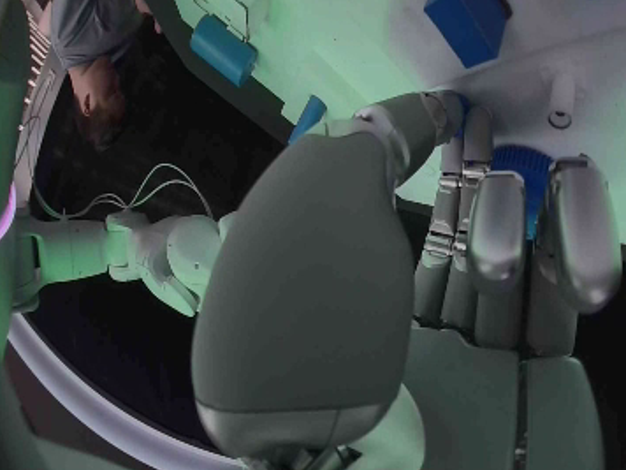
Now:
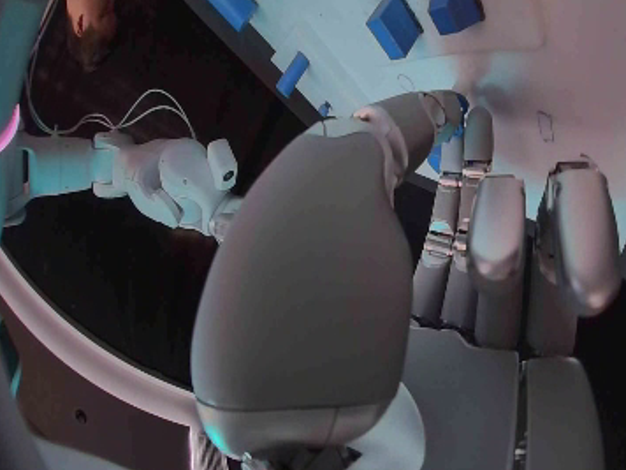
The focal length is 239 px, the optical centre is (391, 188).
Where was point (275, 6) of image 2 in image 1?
[276, 45]
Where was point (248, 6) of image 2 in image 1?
[245, 52]
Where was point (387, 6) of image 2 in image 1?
out of view
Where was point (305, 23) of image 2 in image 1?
[315, 57]
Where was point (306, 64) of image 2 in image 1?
[323, 109]
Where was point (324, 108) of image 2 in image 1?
hidden
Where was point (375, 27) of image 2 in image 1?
[442, 12]
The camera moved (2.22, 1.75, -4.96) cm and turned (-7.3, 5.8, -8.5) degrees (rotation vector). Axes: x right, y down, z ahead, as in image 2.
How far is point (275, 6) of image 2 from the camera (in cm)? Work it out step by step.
Match in image 1: (276, 45)
Lens distortion: too large to triangulate
Depth: about 19.6 cm
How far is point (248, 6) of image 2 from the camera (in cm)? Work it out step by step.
Match in image 1: (245, 52)
Lens distortion: too large to triangulate
Depth: about 20.2 cm
